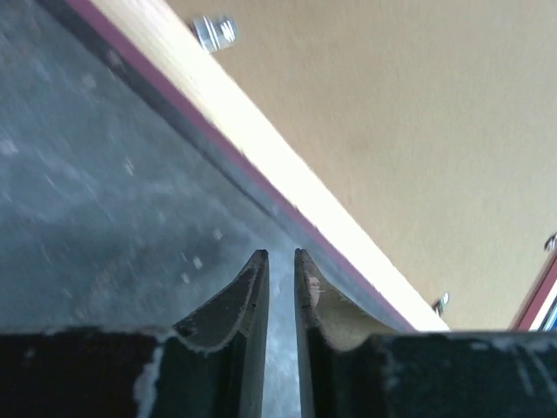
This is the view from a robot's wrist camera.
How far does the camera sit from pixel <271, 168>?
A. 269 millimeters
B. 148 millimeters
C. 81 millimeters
B

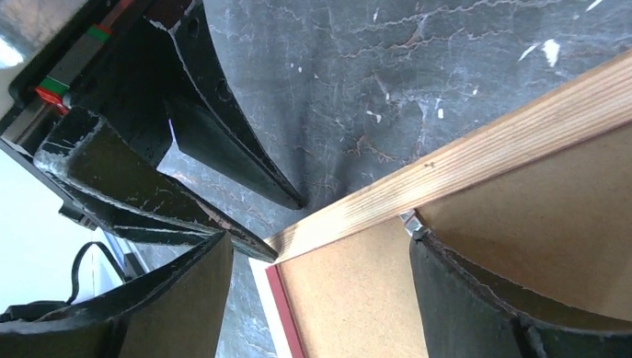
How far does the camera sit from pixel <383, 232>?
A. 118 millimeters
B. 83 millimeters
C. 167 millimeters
C

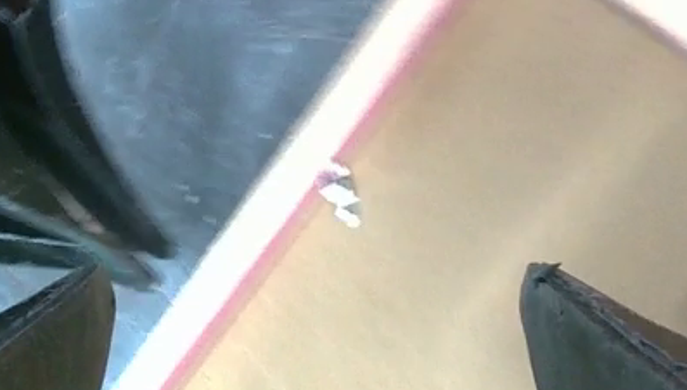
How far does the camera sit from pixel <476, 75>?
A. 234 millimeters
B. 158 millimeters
A

